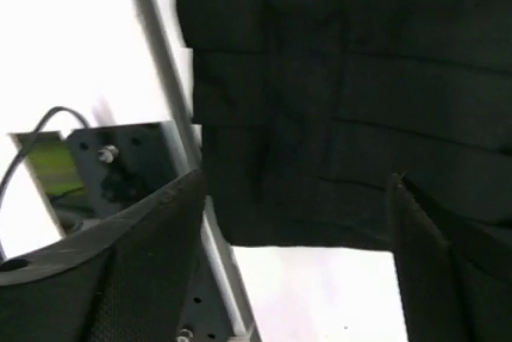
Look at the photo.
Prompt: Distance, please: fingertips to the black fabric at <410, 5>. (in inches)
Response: ~4.8in

